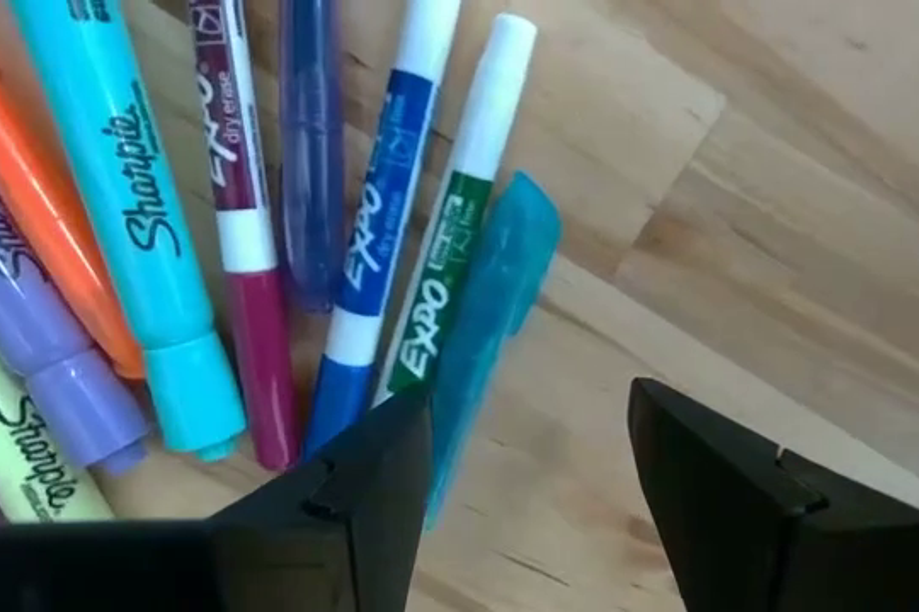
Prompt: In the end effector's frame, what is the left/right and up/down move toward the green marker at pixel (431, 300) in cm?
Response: left 2.2, then up 1.6

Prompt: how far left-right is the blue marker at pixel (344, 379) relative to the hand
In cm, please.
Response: left 4.1

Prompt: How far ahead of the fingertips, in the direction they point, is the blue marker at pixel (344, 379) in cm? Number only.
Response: 1.2

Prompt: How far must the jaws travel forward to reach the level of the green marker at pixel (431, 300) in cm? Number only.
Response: 1.4

